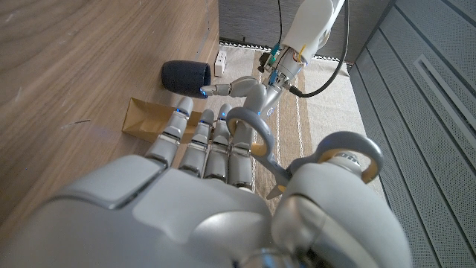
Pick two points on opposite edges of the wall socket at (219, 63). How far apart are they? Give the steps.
True span ≈ 16.5 cm
Edge pixels: (218, 77), (221, 51)
Span in the image = sqrt((221 - 218)^2 + (77 - 51)^2) = 26 px
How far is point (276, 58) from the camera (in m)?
0.37
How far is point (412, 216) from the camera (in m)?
1.21
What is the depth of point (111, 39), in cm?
24.7
